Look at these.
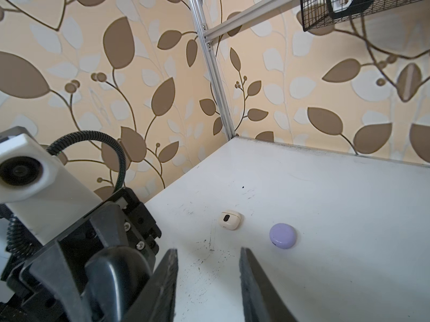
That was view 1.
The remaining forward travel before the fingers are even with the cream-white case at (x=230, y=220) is 0.260 meters.
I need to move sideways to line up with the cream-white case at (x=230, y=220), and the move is 0.058 meters to the right.
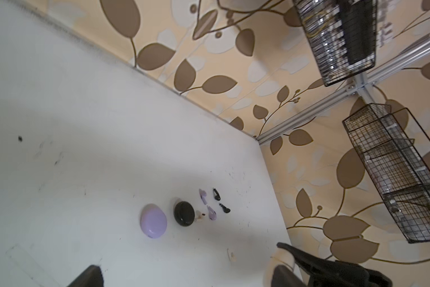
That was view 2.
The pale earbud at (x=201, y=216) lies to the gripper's right.
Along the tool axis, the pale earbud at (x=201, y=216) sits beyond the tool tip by 0.285 meters.
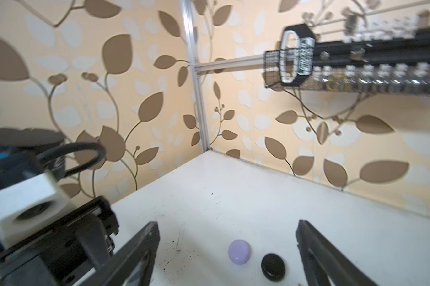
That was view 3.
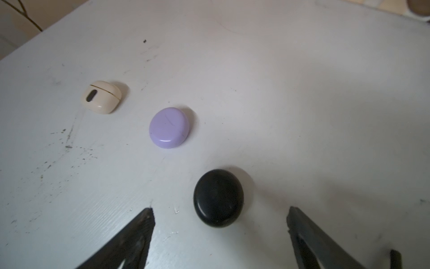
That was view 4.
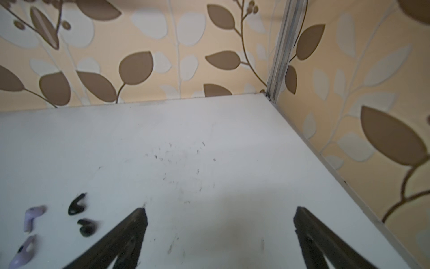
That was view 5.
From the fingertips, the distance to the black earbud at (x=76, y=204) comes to 0.248 meters.
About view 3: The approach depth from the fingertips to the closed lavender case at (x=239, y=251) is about 0.156 meters.
